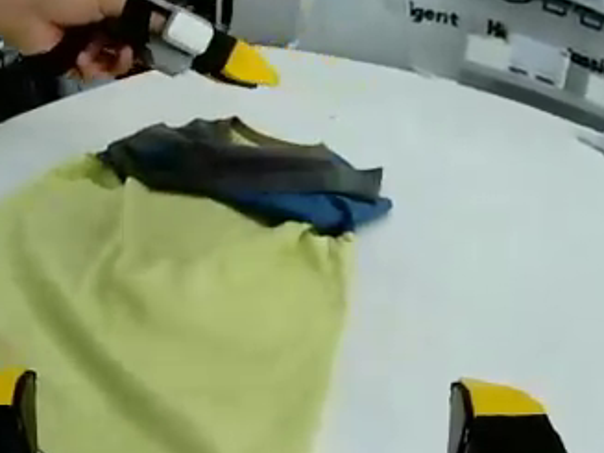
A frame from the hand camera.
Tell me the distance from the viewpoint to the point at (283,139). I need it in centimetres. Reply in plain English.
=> The camera sees the point at (283,139) at a depth of 51.5 centimetres.
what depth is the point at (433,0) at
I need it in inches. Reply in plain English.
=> The estimated depth of the point at (433,0) from the camera is 87.6 inches.
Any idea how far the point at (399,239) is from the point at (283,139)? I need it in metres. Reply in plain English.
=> The point at (283,139) lies at a distance from the point at (399,239) of about 0.237 metres.
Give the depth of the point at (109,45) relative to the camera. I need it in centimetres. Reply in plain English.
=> The distance between the lens and the point at (109,45) is 24.2 centimetres.
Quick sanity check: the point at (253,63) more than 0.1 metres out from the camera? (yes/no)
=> yes
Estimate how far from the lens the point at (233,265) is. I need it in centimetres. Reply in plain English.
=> Looking through the camera, the point at (233,265) is about 28.7 centimetres away.
